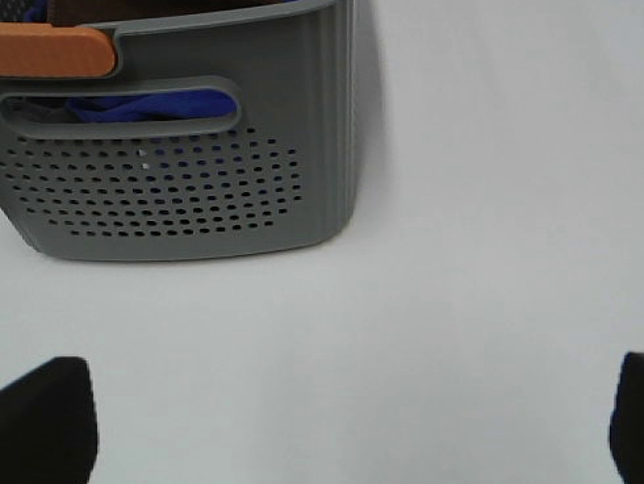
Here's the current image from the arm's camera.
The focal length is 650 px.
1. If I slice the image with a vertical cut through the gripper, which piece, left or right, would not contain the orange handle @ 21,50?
right
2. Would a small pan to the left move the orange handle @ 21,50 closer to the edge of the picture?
no
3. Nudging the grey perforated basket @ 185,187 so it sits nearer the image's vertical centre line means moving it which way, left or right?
right
